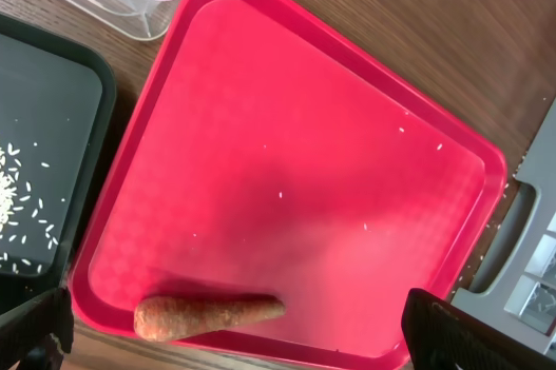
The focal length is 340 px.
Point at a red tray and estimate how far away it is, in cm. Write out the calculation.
Pixel: (324, 153)
Edges: (232, 350), (362, 50)
Size in the image = √((362 − 232)² + (350 − 50)²) = 327 px
True size ≈ 29.4 cm
Distance = focal length × true size ÷ size in the image = 340 × 29.4 ÷ 327 = 30.6 cm
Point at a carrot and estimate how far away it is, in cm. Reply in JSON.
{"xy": [209, 315], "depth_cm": 29.0}
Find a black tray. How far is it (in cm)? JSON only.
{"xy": [51, 79], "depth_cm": 23.0}
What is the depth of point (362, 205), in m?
0.344
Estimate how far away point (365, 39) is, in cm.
30.2
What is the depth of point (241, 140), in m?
0.285
